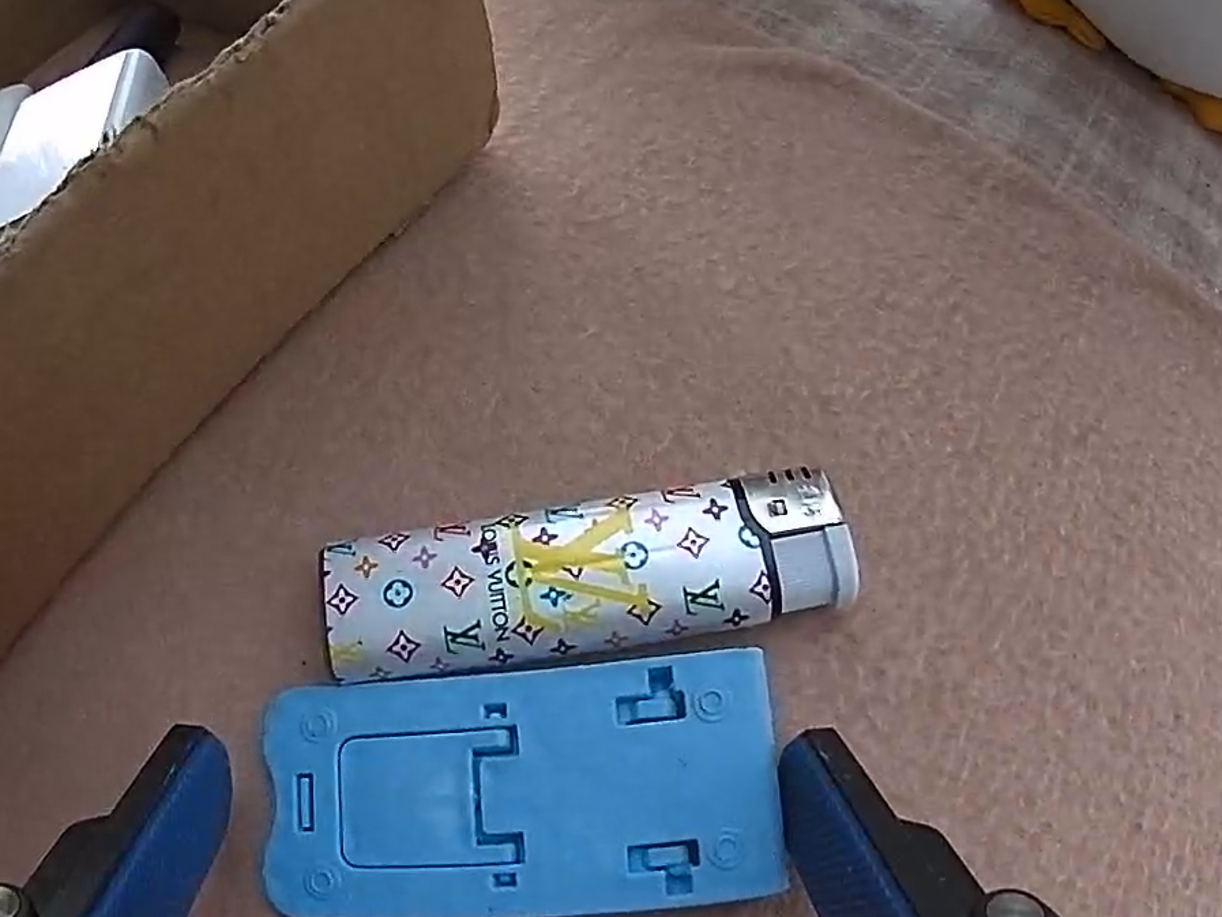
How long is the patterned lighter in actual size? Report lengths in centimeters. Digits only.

8.2

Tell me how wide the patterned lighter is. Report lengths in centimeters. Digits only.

2.3

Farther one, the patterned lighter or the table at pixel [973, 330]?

table

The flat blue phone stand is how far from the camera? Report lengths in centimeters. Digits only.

11.5

